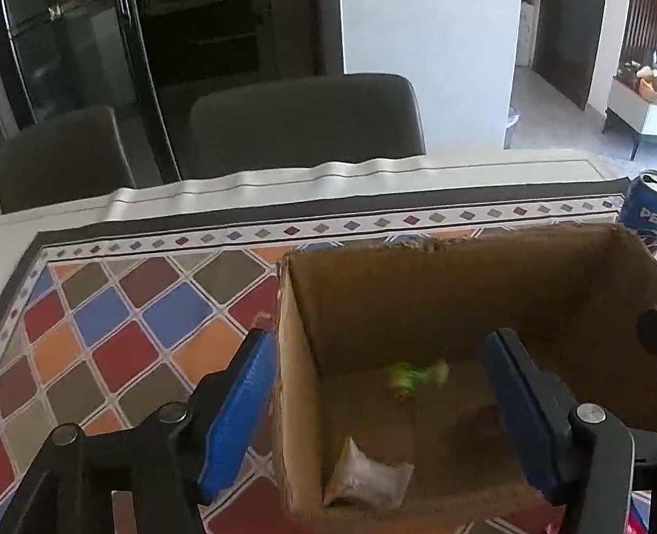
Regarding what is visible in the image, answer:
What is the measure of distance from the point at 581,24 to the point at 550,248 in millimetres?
3038

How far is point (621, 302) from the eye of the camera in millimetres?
223

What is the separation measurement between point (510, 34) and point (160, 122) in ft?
4.239

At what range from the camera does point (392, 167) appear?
1.800 ft

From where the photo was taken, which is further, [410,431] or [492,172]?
[492,172]

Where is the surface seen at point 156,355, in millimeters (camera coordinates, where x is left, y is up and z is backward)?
(171, -89, -363)

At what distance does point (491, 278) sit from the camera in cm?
24.4

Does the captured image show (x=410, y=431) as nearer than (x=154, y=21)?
Yes

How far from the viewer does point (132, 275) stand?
446 millimetres

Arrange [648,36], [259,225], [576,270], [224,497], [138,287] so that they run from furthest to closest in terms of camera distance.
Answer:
[648,36] → [259,225] → [138,287] → [224,497] → [576,270]

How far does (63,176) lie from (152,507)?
2.628 ft

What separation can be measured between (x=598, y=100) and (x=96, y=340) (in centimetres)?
279.7

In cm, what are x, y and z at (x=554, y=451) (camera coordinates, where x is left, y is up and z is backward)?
(-4.6, -4.0, -6.7)

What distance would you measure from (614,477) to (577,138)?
2.488 metres

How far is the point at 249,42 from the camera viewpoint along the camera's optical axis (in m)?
2.688

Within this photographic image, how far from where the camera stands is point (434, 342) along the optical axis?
0.291 metres

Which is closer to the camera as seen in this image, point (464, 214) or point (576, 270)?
point (576, 270)

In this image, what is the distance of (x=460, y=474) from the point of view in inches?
9.83

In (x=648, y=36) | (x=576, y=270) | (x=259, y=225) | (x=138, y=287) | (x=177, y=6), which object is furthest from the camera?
(x=177, y=6)

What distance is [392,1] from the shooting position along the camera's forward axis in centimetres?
98.7

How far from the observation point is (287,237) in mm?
467

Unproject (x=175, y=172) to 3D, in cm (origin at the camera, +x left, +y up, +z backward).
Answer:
(62.7, 36.7, -149.8)

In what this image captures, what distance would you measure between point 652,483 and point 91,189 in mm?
836
